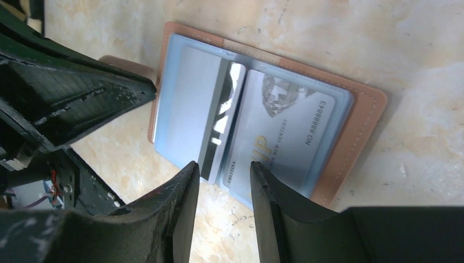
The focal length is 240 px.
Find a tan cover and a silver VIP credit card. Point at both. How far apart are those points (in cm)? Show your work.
Tan cover: at (369, 104), depth ≈ 11.6 cm
Silver VIP credit card: at (285, 110), depth ≈ 13.2 cm
Gap in the image plane ≈ 3.8 cm
Depth gap = 13.2 − 11.6 = 1.6 cm
Distance = √(gap in the image plane² + depth gap²) = √(3.8² + 1.6²) = 4.1 cm
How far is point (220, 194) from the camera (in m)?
0.19
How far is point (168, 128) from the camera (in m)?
0.19
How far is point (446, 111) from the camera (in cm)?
10.0
